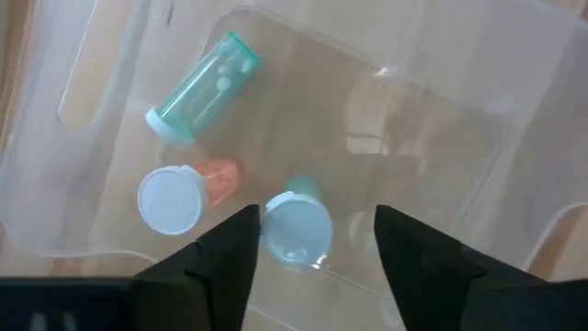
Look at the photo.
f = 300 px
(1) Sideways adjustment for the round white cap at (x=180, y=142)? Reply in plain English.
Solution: Measured left/right from the fingertips, the round white cap at (x=180, y=142) sits 7.2 cm to the left.
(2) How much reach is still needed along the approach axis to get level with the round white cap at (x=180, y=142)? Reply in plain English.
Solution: Projected onto the approach axis, the distance from the fingertips to the round white cap at (x=180, y=142) comes to 5.8 cm.
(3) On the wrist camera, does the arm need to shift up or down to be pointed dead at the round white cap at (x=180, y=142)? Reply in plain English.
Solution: In the camera picture, the jaws need to travel toward the round white cap at (x=180, y=142) by going up.
